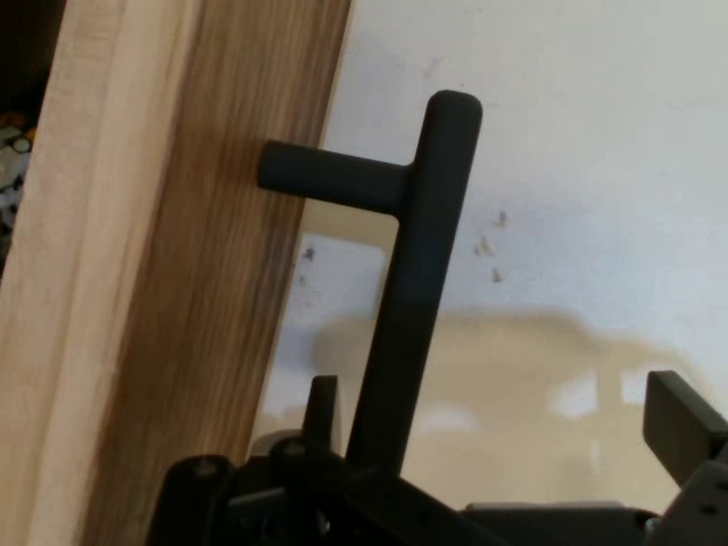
What is the direct line distance between the spot at pixel column 549, row 411 and the spot at pixel column 604, row 133?
A. 10 cm
B. 21 cm
C. 2 cm
D. 5 cm
Answer: A
How far away does the spot at pixel column 549, row 411 sit from the point where this was shot?
A. 24 cm
B. 14 cm
Answer: A
depth of the spot at pixel column 588, row 129
A. 24 cm
B. 12 cm
Answer: A
How far is the spot at pixel column 604, row 133 from where the picture was taken?
A. 24 cm
B. 51 cm
Answer: A
What is the distance between the spot at pixel column 588, row 129 and the spot at pixel column 582, row 33, measured point to point?
A. 3 cm
B. 8 cm
C. 2 cm
D. 5 cm
Answer: A
So how far is the spot at pixel column 518, row 64 from the spot at pixel column 363, row 57?
A. 6 cm
B. 8 cm
Answer: A
Is the spot at pixel column 582, row 33 nearer than 30 cm to the camera or not?
A. No
B. Yes
Answer: B
